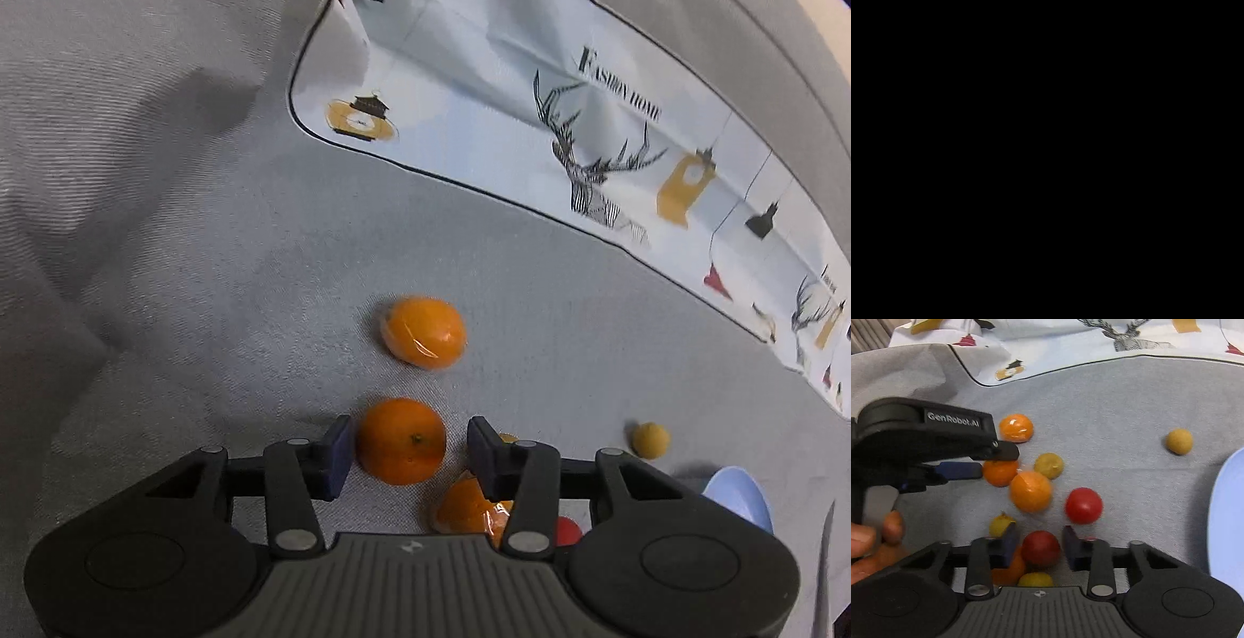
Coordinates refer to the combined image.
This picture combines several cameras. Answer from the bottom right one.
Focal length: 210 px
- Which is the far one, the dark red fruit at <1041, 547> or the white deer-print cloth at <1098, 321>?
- That's the white deer-print cloth.
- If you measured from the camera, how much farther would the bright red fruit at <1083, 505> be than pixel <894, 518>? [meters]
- Roughly 0.068 m.
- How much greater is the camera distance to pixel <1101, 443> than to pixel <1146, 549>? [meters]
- Looks like 0.138 m.
